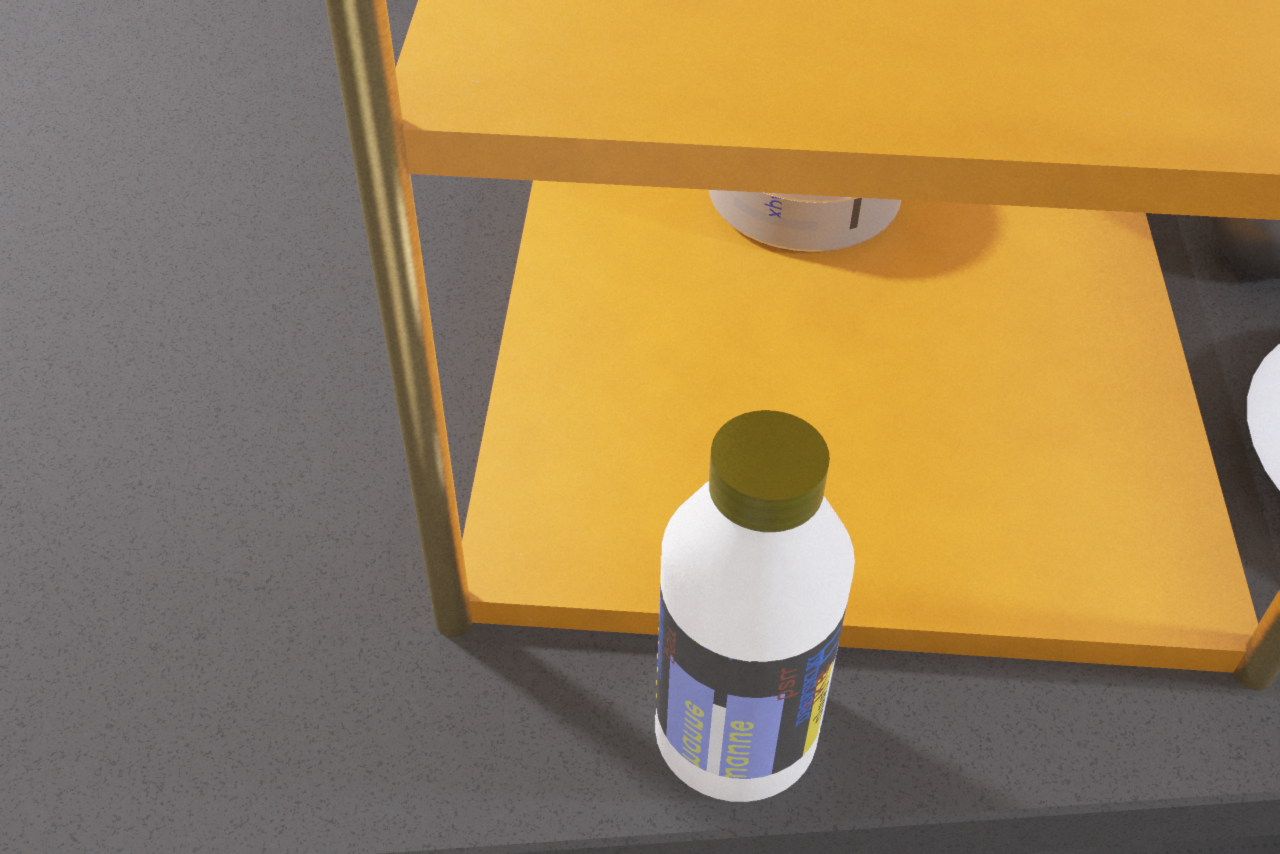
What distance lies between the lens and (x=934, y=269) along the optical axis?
0.579m

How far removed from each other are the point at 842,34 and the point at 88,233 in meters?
0.392

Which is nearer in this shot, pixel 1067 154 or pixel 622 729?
pixel 1067 154

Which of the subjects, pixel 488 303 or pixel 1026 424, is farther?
pixel 488 303

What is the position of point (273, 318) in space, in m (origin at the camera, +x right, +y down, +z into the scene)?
(-0.153, -0.045, 0.573)

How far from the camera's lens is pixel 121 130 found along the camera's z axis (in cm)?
65.9

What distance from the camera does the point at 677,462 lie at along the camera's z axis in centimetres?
50.6

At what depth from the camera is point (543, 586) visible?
18.43 inches

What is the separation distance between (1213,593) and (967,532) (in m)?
0.084

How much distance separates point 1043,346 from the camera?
549 millimetres

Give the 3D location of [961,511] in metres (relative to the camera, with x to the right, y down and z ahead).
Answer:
(0.115, 0.030, 0.492)

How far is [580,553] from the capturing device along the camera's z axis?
0.478 m

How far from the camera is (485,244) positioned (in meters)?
0.606

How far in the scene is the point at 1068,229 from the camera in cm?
59.7

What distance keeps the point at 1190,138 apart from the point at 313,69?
1.600 ft

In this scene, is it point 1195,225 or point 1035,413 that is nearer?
point 1035,413

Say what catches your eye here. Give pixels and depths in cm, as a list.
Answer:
- bottle [751,611]: 35.8 cm

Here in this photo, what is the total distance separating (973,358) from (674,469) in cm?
13.3
